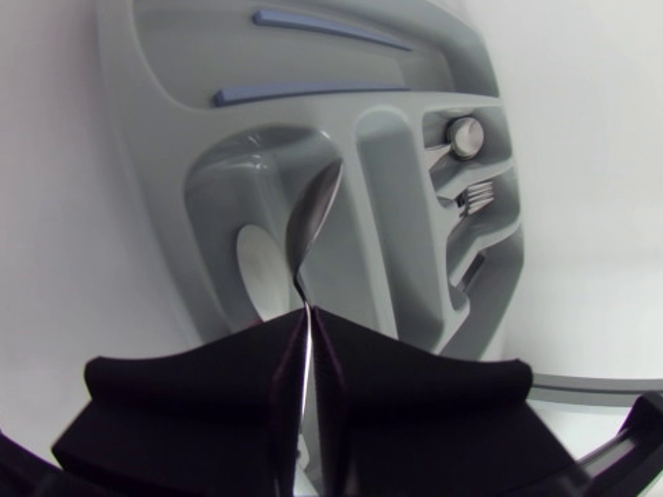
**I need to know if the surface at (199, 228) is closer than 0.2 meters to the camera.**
Yes.

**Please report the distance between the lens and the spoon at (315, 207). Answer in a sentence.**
The depth is 0.106 meters.

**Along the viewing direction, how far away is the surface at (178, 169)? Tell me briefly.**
Somewhere near 0.072 meters.

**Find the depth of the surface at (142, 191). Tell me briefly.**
Approximately 0.067 meters.

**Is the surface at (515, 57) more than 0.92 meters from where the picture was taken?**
No.

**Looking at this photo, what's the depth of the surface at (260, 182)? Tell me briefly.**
Depth: 0.125 meters.

